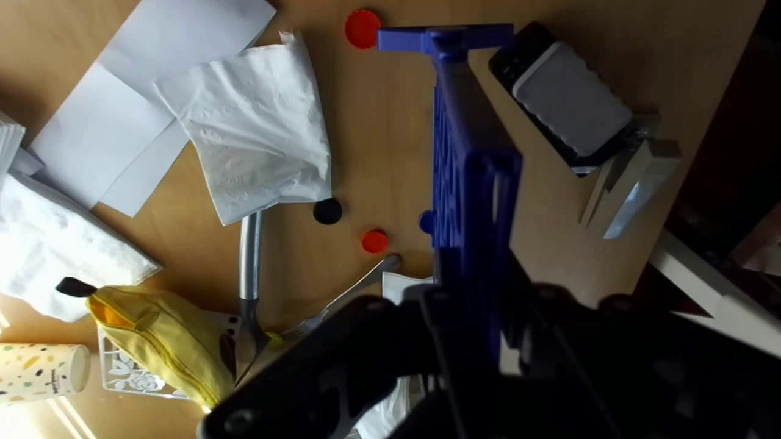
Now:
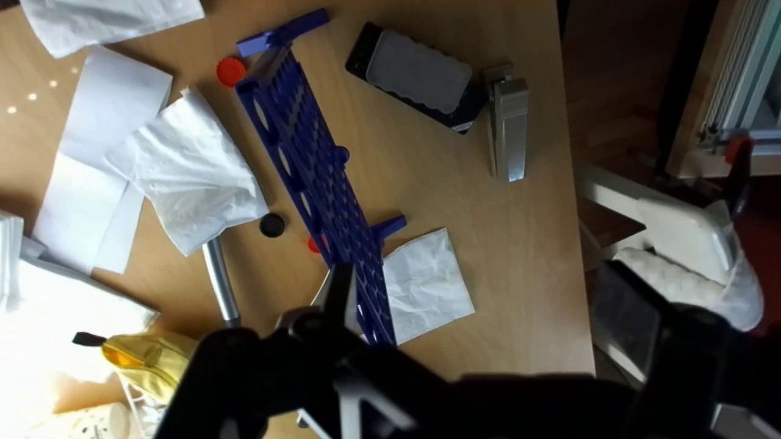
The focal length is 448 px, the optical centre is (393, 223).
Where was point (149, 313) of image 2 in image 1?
[150, 266]
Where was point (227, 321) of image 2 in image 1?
[243, 299]
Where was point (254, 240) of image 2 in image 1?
[300, 222]
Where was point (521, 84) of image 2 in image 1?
[676, 150]
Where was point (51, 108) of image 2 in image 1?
[103, 4]
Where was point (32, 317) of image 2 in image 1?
[4, 238]
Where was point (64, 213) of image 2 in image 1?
[80, 132]
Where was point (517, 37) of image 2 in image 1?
[679, 89]
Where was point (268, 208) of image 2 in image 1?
[331, 193]
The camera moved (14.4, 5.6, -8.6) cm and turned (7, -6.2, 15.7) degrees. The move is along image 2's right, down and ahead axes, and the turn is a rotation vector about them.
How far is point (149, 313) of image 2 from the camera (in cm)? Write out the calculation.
In image 1: (150, 266)
Lens distortion: small
Corrected for the turn = (150, 266) rotated by (-7, 6.2, -15.7) degrees = (231, 375)
Disparity in x = 231 - 149 = 82 px
Pixels from centre = 231 - 393 = -162 px
Depth = (focal length * move right - pixels from centre * move ahead) / disparity = (448 * 14.4 - (-162) * (-8.6)) / 82 = (6451.2 - 1393.2) / 82 = 5058 / 82 = 61.7 cm
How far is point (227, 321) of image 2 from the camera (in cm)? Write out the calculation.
In image 1: (243, 299)
Lens distortion: small
Corrected for the turn = (243, 299) rotated by (-7, 6.2, -15.7) degrees = (324, 385)
Disparity in x = 324 - 227 = 97 px
Pixels from centre = 324 - 393 = -69 px
Depth = (focal length * move right - pixels from centre * move ahead) / disparity = (448 * 14.4 - (-69) * (-8.6)) / 97 = (6451.2 - 593.4) / 97 = 5857.8 / 97 = 60.4 cm
